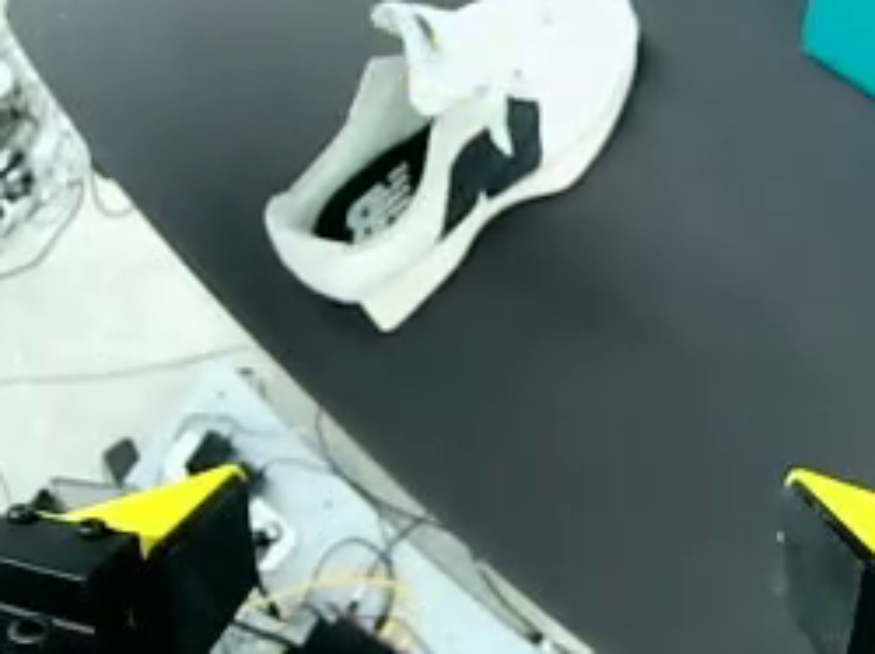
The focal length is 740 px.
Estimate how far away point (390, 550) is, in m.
1.064
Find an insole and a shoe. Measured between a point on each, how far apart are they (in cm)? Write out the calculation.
Insole: at (369, 201), depth ≈ 47.6 cm
Shoe: at (495, 106), depth ≈ 44.3 cm
Offset across the image ≈ 10.0 cm
Depth offset = 47.6 - 44.3 = 3.3 cm
Distance = √(offset across the image² + depth offset²) = √(10.0² + 3.3²) = 10.5 cm
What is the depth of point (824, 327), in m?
0.442
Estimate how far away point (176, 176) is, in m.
0.571
